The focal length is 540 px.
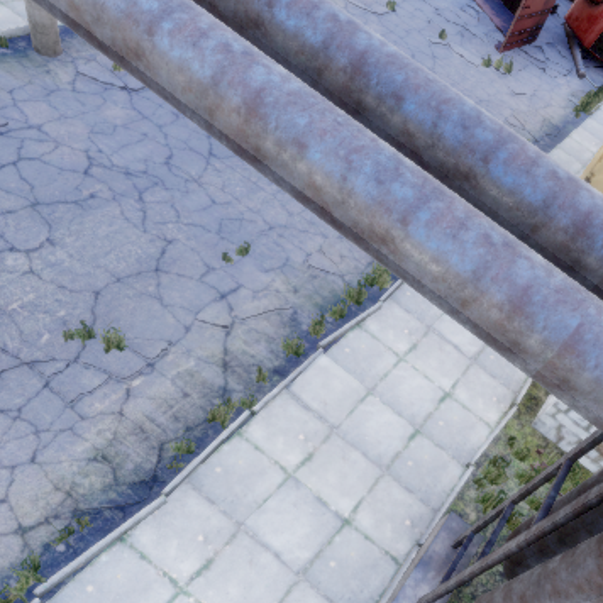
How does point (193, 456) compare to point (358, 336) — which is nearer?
point (193, 456)

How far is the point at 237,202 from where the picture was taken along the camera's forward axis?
11.0m

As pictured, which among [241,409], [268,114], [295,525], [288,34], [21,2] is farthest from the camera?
[21,2]

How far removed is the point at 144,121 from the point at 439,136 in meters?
9.35

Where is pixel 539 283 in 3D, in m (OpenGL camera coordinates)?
(1.28, 0.09, -2.79)

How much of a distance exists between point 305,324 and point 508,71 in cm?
1302

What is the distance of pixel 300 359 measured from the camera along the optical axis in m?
8.85

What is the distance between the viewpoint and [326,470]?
762 centimetres

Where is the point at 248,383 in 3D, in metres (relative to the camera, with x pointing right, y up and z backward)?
(-0.76, -1.30, -8.38)

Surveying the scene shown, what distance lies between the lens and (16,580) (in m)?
6.15

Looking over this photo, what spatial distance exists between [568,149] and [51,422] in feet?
48.9

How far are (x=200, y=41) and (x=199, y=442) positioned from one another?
536 centimetres

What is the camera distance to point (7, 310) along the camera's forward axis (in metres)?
8.51

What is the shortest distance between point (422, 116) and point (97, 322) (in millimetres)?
6303

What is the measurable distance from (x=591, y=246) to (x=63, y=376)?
6.92 m

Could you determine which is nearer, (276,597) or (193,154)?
(276,597)

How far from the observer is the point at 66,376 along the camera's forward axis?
26.0ft

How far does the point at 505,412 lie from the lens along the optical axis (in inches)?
351

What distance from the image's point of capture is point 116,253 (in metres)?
9.60

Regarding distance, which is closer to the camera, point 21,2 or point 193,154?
point 193,154

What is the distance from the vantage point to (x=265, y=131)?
133 inches

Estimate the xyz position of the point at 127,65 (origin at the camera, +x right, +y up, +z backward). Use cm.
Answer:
(-101, 139, -389)

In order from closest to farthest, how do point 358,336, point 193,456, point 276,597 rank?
1. point 276,597
2. point 193,456
3. point 358,336
